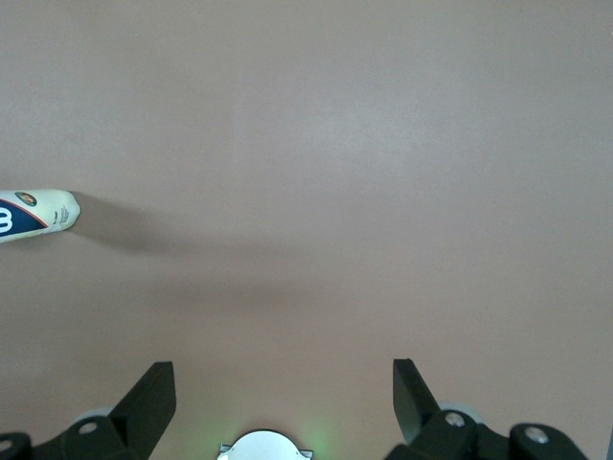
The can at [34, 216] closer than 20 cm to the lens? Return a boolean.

false

